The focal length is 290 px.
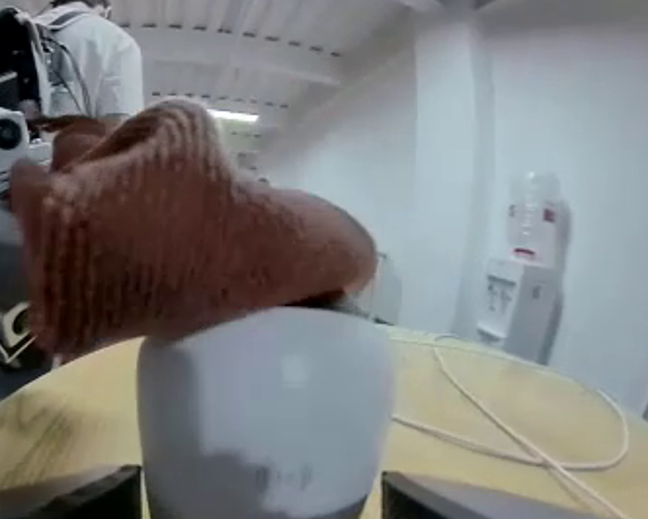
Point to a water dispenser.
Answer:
(531,260)

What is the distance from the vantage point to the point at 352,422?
0.197 feet

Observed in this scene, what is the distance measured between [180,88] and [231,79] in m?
0.774

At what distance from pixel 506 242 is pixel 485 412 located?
1.549 meters

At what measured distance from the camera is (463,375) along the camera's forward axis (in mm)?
307

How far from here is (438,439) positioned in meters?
0.188

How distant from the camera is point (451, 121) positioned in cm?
190.6

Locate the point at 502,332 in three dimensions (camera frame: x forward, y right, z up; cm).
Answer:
(139.5, 89.2, -31.7)

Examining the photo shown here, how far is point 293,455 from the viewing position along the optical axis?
5.3 centimetres

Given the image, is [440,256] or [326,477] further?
[440,256]

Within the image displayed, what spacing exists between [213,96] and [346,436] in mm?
5134

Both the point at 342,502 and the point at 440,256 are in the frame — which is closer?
the point at 342,502

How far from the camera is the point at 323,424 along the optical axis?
0.184 feet

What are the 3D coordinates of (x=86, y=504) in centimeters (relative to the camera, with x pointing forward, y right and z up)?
(3.8, -5.1, -5.3)

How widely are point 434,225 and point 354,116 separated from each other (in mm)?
1799

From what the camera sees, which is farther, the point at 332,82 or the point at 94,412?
the point at 332,82

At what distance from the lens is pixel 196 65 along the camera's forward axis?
3.280 meters

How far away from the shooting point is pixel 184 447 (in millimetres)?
50
